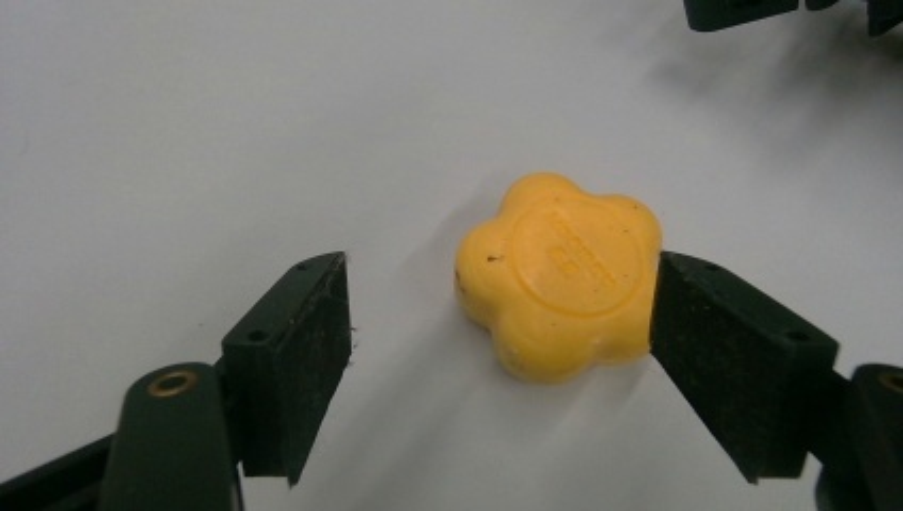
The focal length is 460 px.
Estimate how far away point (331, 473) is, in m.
0.13
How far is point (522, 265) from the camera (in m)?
0.13
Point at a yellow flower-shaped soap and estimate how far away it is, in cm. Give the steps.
Position in the image: (556, 262)
Opposite edges: (542, 379), (568, 179)
Span in pixels = √((568 - 542)² + (379 - 179)²) = 202 px
True span ≈ 6.1 cm
Distance = focal length × true span / span in pixels = 460 × 6.1 / 202 = 13.9 cm
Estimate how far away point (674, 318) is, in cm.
8.9
